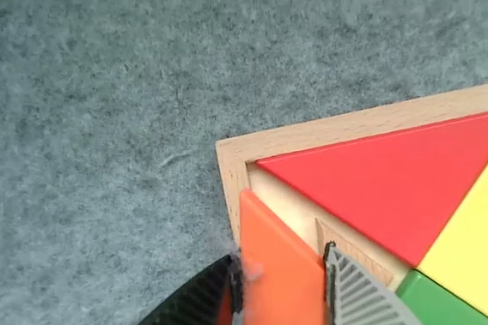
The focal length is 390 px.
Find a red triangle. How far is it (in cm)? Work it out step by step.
Location: (405, 188)
Edges: (388, 133), (415, 265)
Apparent size = √((415 − 388)² + (265 − 133)²) = 135 px
Physical size ≈ 4.7 cm
Depth = focal length × physical size ÷ apparent size = 390 × 4.7 ÷ 135 = 13.6 cm
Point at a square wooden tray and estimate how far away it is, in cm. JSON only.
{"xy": [361, 127], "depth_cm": 13.7}
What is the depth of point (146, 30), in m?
0.15
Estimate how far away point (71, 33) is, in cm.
14.6
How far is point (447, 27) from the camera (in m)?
0.14
